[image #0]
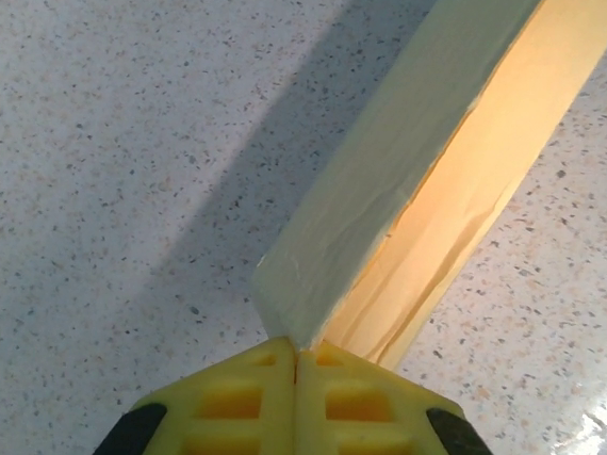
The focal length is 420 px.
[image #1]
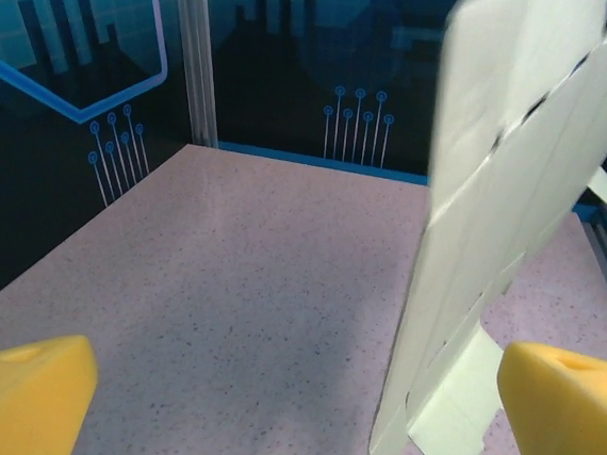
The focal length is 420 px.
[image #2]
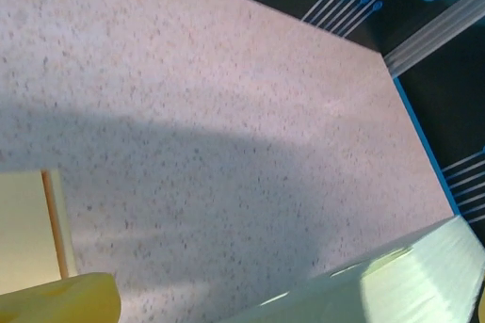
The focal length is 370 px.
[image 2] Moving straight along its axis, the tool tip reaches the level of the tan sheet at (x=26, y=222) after 9.0 cm.
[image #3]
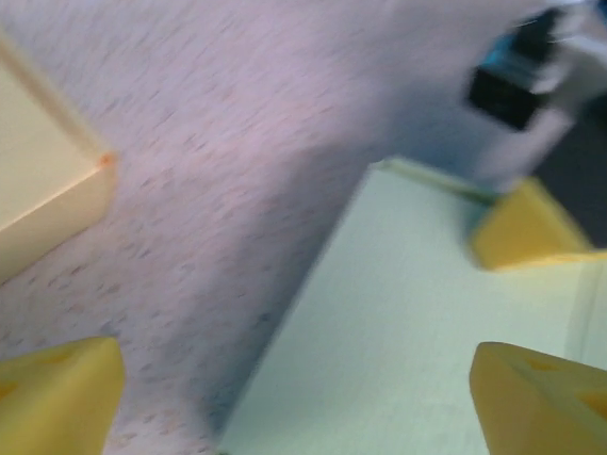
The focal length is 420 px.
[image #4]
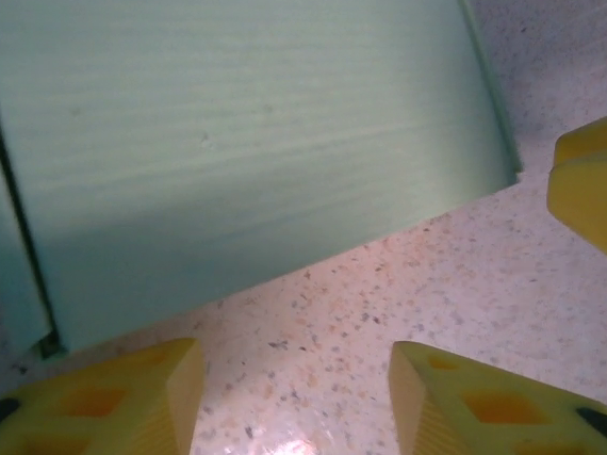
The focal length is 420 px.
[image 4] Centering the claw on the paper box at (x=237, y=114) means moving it 1.3 cm to the left and 5.0 cm up.
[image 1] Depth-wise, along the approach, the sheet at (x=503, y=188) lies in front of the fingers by 6.4 cm.
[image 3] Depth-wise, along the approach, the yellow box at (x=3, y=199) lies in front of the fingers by 6.7 cm.
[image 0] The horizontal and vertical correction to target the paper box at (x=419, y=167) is 2.6 cm to the right and 4.0 cm up.
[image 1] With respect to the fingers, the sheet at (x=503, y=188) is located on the right.
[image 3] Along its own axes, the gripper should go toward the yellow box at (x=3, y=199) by 10.8 cm to the left and 0.7 cm up.
